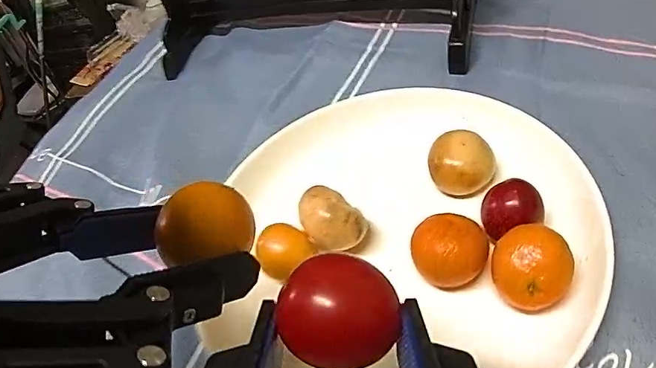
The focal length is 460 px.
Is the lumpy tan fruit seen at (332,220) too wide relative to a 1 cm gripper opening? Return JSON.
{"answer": true}
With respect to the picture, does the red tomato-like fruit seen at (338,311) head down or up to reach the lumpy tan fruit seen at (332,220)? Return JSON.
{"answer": "up"}
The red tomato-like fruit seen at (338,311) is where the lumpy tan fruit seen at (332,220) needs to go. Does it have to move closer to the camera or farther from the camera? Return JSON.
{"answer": "closer"}
